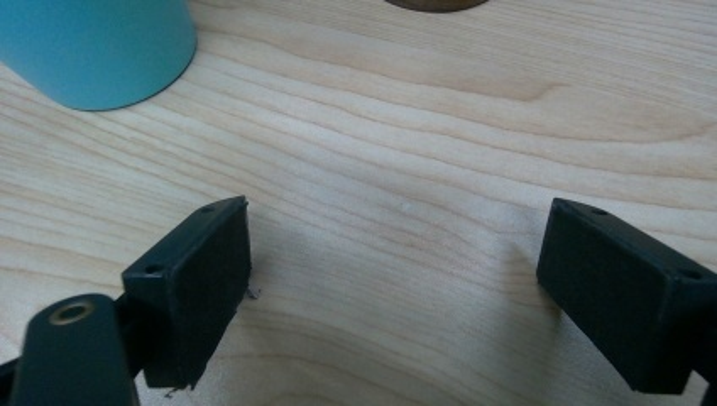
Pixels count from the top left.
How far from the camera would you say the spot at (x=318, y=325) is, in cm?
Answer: ~9.6 centimeters.
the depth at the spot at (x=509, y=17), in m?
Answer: ~0.152 meters.
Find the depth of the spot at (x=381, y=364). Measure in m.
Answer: ~0.091 meters.
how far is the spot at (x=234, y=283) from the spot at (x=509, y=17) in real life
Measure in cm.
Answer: ~14.9 centimeters.
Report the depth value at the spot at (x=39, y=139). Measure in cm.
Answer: ~12.4 centimeters.
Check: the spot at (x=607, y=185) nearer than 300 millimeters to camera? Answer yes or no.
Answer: Yes.
